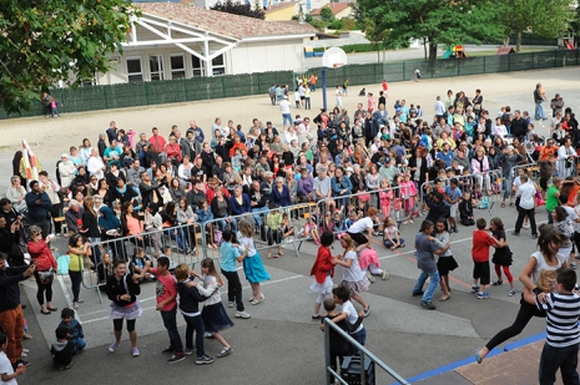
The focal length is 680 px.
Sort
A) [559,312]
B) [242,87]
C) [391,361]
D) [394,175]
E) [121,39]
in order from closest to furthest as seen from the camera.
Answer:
[559,312] → [391,361] → [121,39] → [394,175] → [242,87]

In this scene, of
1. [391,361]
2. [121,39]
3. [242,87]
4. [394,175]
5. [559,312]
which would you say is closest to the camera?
[559,312]

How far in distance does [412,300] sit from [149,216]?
20.3 feet

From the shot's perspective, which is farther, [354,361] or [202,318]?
[202,318]

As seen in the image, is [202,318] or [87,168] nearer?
[202,318]

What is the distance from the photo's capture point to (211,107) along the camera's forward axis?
3891cm

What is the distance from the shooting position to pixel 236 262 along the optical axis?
12153mm

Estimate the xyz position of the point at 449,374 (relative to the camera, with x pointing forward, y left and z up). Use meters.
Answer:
(8.17, -1.94, -2.22)

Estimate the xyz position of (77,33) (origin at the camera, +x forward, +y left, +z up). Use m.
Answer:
(11.73, 3.52, 2.67)

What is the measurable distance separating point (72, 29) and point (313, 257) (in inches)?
267

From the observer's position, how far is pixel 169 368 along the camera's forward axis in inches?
420

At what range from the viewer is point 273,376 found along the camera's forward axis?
10.1 meters

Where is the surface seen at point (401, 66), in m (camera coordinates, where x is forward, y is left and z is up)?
(47.53, -7.86, 8.90)

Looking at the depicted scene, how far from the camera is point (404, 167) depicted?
17.7m

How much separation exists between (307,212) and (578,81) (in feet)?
114

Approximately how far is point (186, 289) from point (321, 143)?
11.1 m

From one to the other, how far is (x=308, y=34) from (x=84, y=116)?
16.2 metres

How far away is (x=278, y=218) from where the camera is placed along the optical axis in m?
15.3

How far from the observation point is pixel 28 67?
11.6 metres

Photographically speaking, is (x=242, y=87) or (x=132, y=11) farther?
(x=242, y=87)

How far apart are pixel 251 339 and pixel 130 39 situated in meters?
32.3

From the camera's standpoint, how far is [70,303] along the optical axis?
44.3 ft

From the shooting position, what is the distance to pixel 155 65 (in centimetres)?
4350
